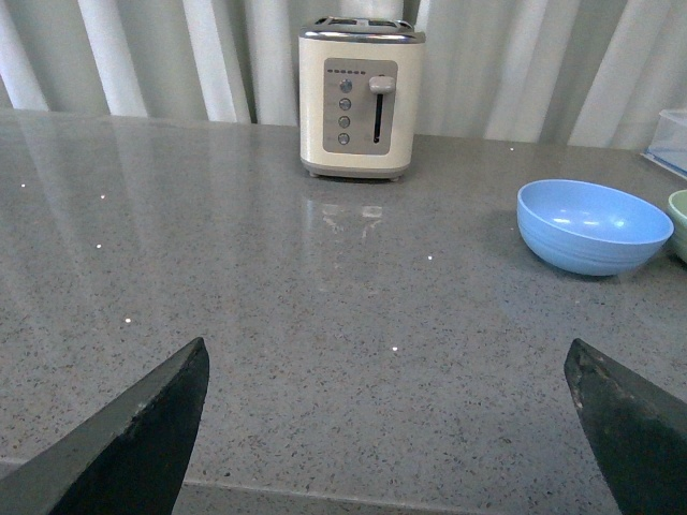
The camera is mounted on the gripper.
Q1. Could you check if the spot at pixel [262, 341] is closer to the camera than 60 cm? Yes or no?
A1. Yes

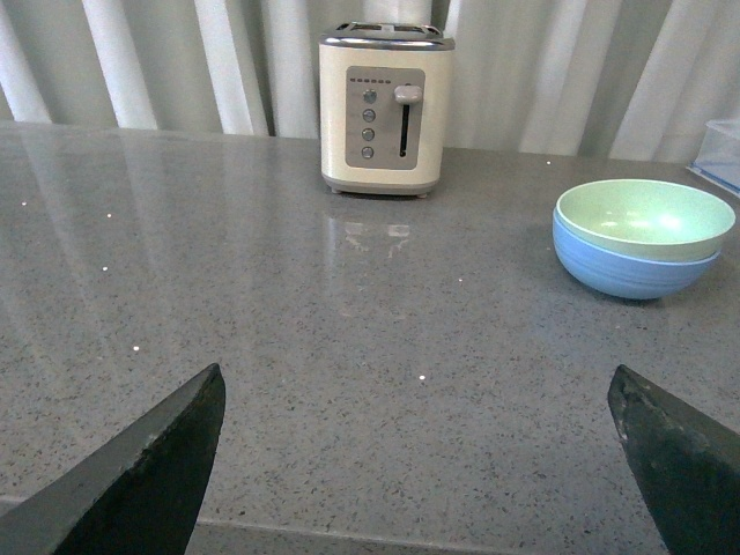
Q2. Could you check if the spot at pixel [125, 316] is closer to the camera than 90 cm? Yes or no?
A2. Yes

